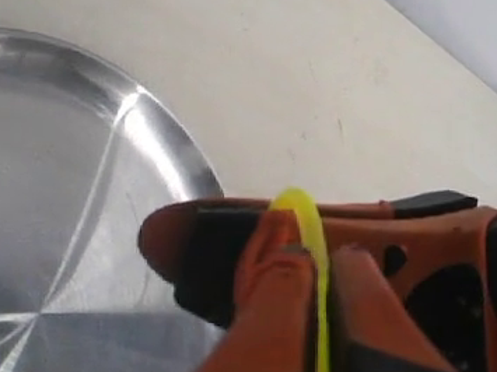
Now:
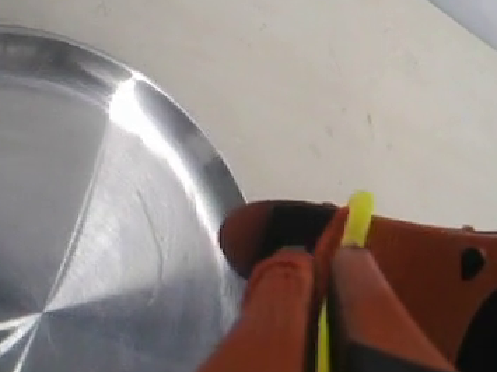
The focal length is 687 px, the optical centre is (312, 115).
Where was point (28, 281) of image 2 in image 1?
[25, 283]
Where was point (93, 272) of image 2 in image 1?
[89, 275]
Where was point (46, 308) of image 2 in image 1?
[43, 309]
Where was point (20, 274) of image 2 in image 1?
[19, 276]
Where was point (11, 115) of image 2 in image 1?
[12, 118]
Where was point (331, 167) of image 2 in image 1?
[305, 170]
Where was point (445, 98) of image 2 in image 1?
[409, 104]
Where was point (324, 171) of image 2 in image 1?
[298, 174]
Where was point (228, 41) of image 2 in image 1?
[213, 45]
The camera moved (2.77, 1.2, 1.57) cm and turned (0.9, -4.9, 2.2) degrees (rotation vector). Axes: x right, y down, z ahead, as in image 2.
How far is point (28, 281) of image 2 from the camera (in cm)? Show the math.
Same point in image 1: (25, 283)
Lens distortion: small
Without the rotation = (25, 283) rotated by (-0.9, 4.9, -2.2) degrees = (97, 299)
Parallax in x = 97 − 28 = 69 px
Pixels from centre = 97 − 312 = -215 px
Depth = (focal length × move right − pixels from centre × move ahead) / parallax = (687 × 2.77 − (-215) × 1.57) / 69 = (1902.99 − (-337.55)) / 69 = 2240.54 / 69 = 32.5 cm
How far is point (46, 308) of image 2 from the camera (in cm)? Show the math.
Same point in image 1: (43, 309)
Lens distortion: small
Without the rotation = (43, 309) rotated by (-0.9, 4.9, -2.2) degrees = (115, 324)
Parallax in x = 115 − 46 = 69 px
Pixels from centre = 115 − 312 = -197 px
Depth = (focal length × move right − pixels from centre × move ahead) / parallax = (687 × 2.77 − (-197) × 1.57) / 69 = (1902.99 − (-309.29)) / 69 = 2212.28 / 69 = 32.1 cm
